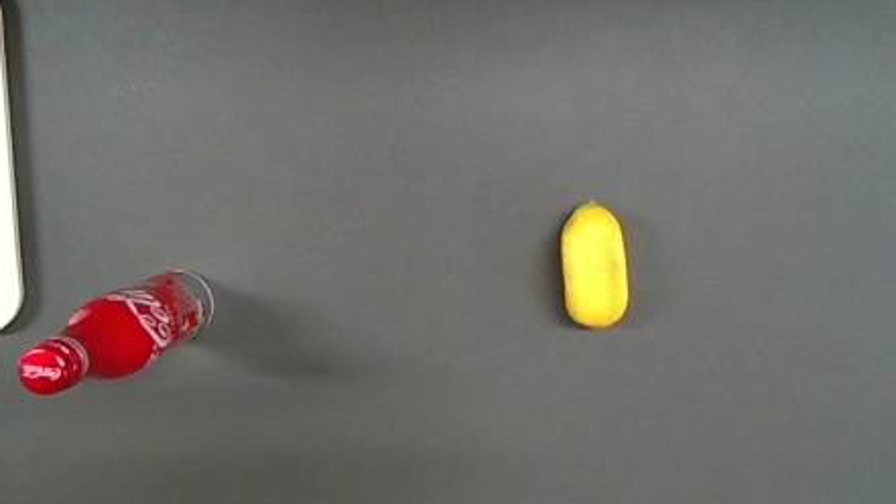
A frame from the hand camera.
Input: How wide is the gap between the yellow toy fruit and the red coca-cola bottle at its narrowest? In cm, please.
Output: 25 cm
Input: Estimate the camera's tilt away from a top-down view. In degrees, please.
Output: 7°
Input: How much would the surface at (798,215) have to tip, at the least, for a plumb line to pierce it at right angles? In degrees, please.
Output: 0°
